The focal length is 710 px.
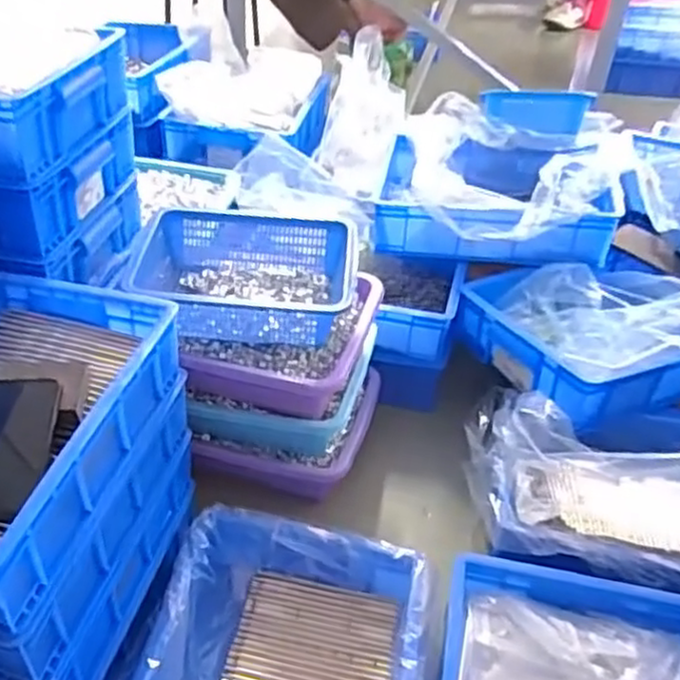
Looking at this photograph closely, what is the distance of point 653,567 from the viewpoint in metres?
0.950

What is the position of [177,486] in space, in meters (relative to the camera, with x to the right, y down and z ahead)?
(-0.222, 0.200, 0.942)

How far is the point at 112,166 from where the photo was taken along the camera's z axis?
1.046 metres

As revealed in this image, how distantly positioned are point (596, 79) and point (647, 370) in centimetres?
107.5

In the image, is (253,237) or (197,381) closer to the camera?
(197,381)

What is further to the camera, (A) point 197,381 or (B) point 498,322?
(B) point 498,322

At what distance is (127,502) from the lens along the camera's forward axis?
31.16 inches

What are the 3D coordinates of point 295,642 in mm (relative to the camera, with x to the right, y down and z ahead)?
(-60, 402, 923)

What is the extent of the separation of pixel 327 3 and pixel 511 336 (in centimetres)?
162.6

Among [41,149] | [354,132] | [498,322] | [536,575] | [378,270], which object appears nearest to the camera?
[41,149]

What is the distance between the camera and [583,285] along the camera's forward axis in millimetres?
1245

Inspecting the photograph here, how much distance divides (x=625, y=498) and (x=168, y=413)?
25.57 inches

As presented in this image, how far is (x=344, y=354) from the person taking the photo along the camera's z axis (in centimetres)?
101.4

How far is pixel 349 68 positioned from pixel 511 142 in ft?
1.707

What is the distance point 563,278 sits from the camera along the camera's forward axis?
1255 millimetres

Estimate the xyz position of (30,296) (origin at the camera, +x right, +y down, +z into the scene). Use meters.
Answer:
(-0.389, -0.056, 0.861)

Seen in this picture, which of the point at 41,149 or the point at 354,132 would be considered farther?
the point at 354,132

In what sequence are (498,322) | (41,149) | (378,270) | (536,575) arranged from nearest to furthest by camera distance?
1. (41,149)
2. (536,575)
3. (498,322)
4. (378,270)

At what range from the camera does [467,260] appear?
134.9 centimetres

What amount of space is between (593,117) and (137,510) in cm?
138.2

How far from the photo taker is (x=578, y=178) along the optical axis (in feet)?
4.186

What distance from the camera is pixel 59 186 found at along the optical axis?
2.967ft

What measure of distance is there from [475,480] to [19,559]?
71.8cm
